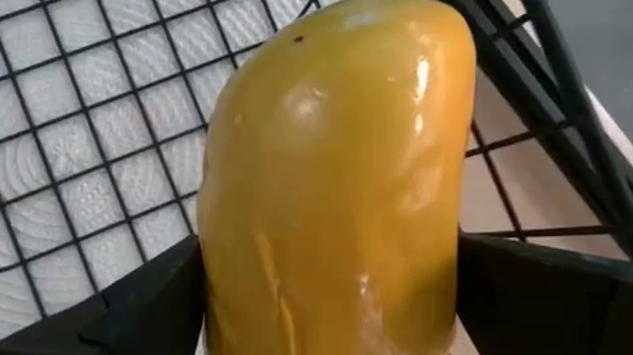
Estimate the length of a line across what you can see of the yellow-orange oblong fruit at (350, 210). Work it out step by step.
Actual size ≈ 5.0 cm
Endpoints: (198, 198), (458, 220)
Size in pixels = √((458 − 198)² + (220 − 198)²) = 261 px
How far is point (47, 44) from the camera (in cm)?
22.2
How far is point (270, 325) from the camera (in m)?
0.078
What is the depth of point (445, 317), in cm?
8.7
